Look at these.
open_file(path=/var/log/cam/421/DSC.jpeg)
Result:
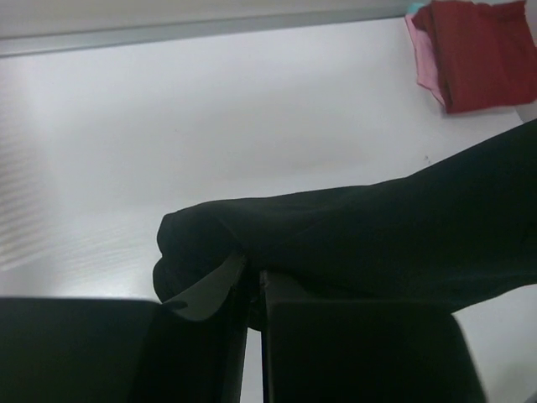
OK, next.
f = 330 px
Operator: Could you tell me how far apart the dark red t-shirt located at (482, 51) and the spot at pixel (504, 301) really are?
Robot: 43.9 cm
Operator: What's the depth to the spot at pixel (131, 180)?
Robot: 41.2 cm
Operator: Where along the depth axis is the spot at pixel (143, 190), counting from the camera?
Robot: 41.3 cm
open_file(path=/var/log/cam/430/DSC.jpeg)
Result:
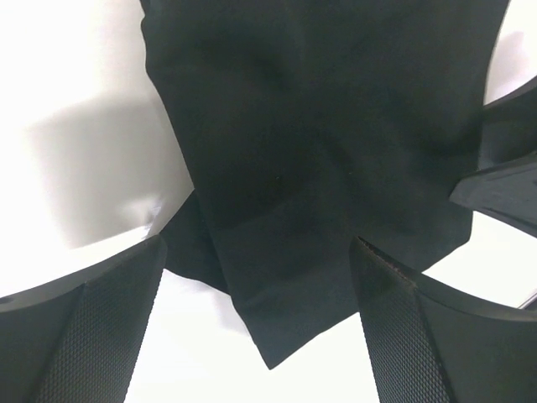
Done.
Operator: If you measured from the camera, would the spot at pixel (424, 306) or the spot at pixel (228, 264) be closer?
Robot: the spot at pixel (424, 306)
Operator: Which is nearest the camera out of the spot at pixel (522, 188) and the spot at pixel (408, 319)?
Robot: the spot at pixel (408, 319)
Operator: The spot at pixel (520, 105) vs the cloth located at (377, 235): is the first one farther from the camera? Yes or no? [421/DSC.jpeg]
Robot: yes
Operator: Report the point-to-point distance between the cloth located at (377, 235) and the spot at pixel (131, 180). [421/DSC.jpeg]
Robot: 35.9 cm
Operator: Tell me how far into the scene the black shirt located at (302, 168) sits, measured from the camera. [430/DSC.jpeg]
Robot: 17.1 cm
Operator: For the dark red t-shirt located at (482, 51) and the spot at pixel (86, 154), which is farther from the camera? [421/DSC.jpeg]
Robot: the dark red t-shirt located at (482, 51)
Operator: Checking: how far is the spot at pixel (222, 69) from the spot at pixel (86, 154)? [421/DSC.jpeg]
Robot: 23.1 cm
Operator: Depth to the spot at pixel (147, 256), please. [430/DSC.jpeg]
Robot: 12.9 cm
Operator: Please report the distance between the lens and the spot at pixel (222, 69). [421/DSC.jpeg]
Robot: 49.6 cm
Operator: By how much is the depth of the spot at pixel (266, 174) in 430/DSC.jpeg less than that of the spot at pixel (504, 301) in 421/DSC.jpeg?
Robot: 38.3 cm
